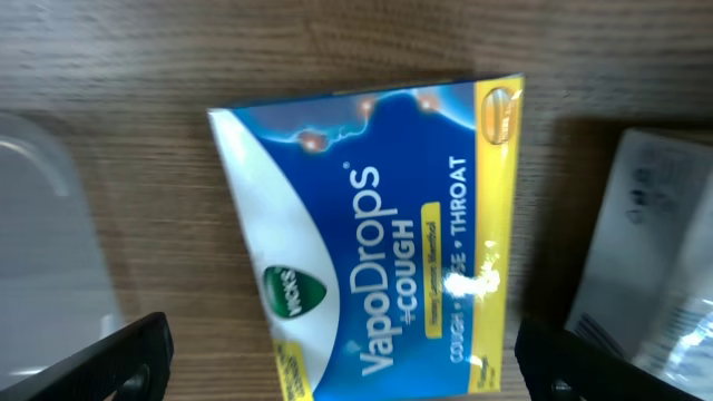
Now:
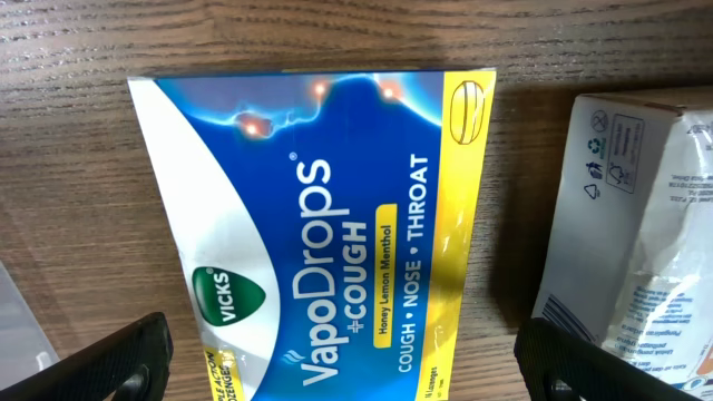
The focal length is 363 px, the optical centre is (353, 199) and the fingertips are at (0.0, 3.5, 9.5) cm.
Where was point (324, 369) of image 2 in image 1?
[381, 359]
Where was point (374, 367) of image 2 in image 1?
[428, 357]
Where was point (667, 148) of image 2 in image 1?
[710, 181]
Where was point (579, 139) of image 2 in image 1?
[625, 168]
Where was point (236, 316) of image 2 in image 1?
[301, 310]
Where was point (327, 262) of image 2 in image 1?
[380, 257]
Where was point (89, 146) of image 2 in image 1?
[186, 132]
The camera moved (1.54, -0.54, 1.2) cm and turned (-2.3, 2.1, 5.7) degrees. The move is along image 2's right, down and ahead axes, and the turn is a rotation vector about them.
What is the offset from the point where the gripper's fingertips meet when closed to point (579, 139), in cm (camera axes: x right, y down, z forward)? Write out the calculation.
Match in image 1: (625, 168)
Lens distortion: small, but there's too little parallax to triangulate reliably
Depth by eye ≈ 10.9 cm
Right of the camera = (x - centre x) · depth / focal length = (579 - 353) · 10.9 / 363 = 6.8 cm
Down from the camera = (y - centre y) · depth / focal length = (139 - 199) · 10.9 / 363 = -1.8 cm
From the fingertips = (right, down, depth) - fingertips = (6.8, -1.8, 10.9) - (0.0, 3.5, 9.5) = (6.8, -5.3, 1.4) cm
If I closed now, would that point be between the fingertips? no
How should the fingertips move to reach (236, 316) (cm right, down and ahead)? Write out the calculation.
Match in image 1: (301, 310)
Lens distortion: small
Without the rotation = (301, 310) rotated by (2.3, -2.1, -5.7) degrees = (299, 300)
Disparity in x = 299 - 236 = 63 px
Pixels from centre = 299 - 353 = -54 px
Depth = (focal length · move right - pixels from centre · move ahead) / disparity = (363 · 1.54 - (-54) · 1.2) / 63 = (559.02 - (-64.8)) / 63 = 623.82 / 63 = 9.9 cm
Right of the camera = (x - centre x) · depth / focal length = (236 - 353) · 9.9 / 363 = -3.2 cm
Down from the camera = (y - centre y) · depth / focal length = (316 - 199) · 9.9 / 363 = 3.2 cm
From the fingertips = (right, down, depth) - fingertips = (-3.2, 3.2, 9.9) - (0.0, 3.5, 9.5) = (-3.2, -0.3, 0.4) cm
If I closed now, would that point be between the fingertips? maybe
